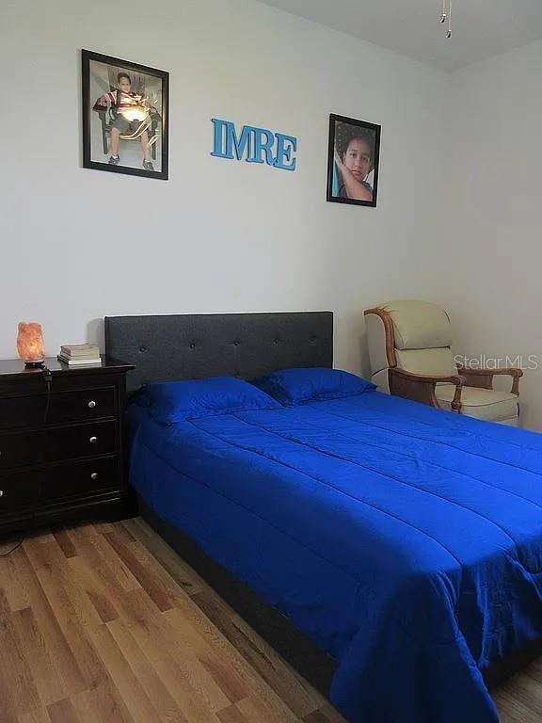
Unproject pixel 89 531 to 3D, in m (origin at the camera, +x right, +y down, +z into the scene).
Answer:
(-0.90, 0.85, 2.82)

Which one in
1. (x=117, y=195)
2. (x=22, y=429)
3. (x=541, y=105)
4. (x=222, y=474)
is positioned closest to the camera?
(x=222, y=474)

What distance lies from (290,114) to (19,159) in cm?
171

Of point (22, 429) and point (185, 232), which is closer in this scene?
point (22, 429)

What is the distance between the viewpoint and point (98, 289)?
3121mm

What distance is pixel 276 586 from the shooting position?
1806 mm

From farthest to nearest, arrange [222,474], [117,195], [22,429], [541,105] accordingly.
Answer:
[541,105] > [117,195] > [22,429] > [222,474]

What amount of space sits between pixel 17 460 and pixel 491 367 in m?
3.31

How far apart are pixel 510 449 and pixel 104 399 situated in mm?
1915

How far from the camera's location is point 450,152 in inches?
176

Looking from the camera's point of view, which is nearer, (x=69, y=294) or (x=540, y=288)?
(x=69, y=294)

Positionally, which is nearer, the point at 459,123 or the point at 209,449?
the point at 209,449

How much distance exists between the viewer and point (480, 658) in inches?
60.9

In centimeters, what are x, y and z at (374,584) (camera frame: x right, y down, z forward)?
(27, 59, 150)

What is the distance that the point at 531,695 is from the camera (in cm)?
177

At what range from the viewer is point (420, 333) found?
4.00m

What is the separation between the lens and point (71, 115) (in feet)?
9.61

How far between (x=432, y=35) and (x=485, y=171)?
1027 mm

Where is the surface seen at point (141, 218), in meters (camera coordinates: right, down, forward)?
(-0.73, -0.81, 3.20)

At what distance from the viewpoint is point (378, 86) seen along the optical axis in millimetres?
4016

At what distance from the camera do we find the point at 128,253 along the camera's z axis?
126 inches

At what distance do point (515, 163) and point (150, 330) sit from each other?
9.28 ft

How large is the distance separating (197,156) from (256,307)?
99 cm
